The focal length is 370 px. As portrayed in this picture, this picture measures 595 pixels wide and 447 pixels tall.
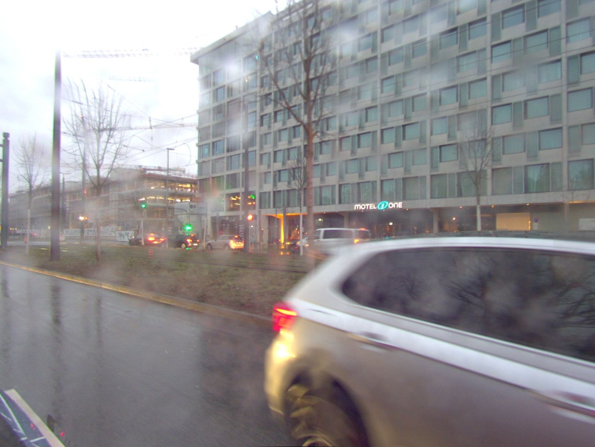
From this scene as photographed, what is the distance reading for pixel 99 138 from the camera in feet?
45.1

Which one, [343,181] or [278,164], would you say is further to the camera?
[278,164]

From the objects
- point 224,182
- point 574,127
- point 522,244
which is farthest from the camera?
point 224,182

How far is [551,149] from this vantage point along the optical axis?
3094 centimetres

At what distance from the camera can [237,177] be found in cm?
6173

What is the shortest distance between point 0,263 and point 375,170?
34.7m

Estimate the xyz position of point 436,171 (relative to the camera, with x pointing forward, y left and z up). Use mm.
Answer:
(37392, -14047, 5096)

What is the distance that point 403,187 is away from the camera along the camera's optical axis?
132 feet

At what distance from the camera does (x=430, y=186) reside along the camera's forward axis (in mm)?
37761

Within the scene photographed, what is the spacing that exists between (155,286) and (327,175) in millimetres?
39184

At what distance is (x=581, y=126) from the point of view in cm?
2974

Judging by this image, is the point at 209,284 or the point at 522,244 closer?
the point at 522,244

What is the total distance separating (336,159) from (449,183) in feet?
46.5

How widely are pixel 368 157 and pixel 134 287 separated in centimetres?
3712

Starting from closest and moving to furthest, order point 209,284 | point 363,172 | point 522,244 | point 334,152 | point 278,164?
point 522,244 < point 209,284 < point 363,172 < point 334,152 < point 278,164

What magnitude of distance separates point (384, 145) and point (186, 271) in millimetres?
33029

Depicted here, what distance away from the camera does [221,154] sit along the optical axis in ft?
212

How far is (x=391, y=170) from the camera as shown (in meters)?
40.6

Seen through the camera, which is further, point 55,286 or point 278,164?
point 278,164

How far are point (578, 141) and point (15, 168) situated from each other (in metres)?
39.5

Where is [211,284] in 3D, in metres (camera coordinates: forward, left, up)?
(9.55, 2.19, -1.52)

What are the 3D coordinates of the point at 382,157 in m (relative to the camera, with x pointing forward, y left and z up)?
(41.58, -9.59, 7.21)

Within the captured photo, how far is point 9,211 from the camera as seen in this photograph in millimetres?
23928
